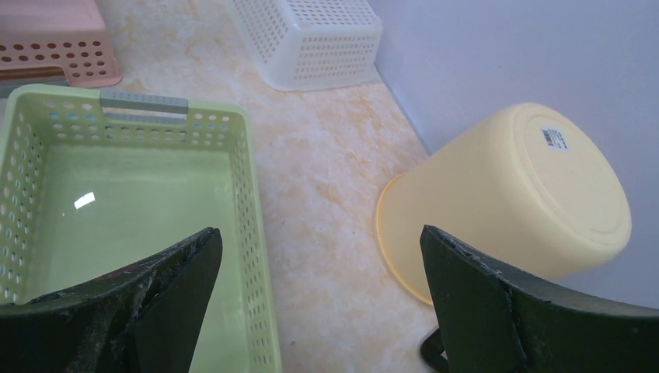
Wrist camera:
Picture-wise, does getting the pink basket near x=54, y=33 to the green container near x=120, y=180 require moving it down or up? -> down
Would the green container near x=120, y=180 be to the left of the fingers in this picture? Yes or no? -> yes
Looking at this image, if the gripper moves 30 inches forward, will the fingertips travel beyond the pink basket near x=54, y=33? Yes or no? -> yes
Relative to the gripper, is the pink basket near x=54, y=33 on the right or the left in this photo? -> left
